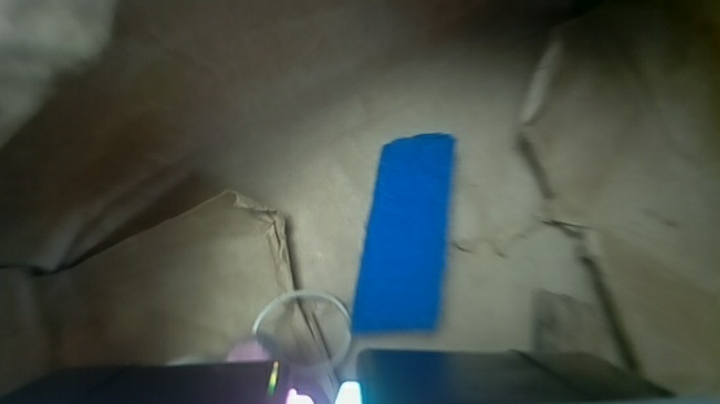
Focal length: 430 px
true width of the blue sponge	3 cm
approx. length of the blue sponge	7 cm
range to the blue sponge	16 cm
